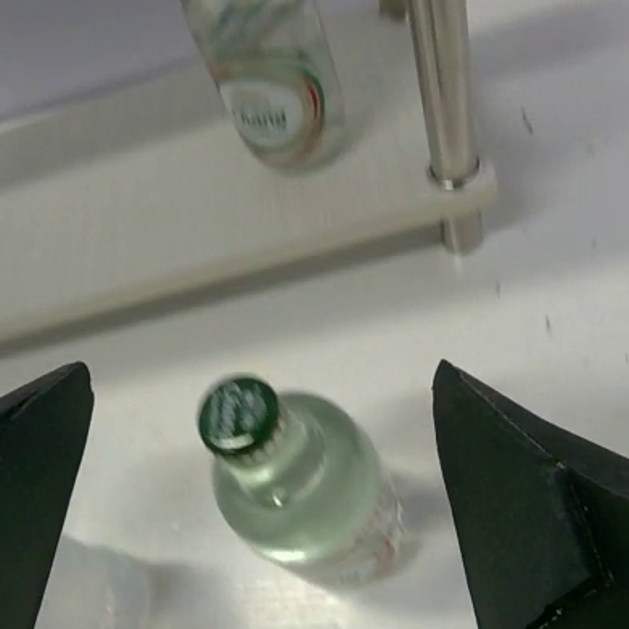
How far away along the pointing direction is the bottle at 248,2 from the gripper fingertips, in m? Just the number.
0.216

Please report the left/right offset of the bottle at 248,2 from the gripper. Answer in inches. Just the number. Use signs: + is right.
-0.5

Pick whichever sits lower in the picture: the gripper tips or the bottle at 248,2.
the gripper tips

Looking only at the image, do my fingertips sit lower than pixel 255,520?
no

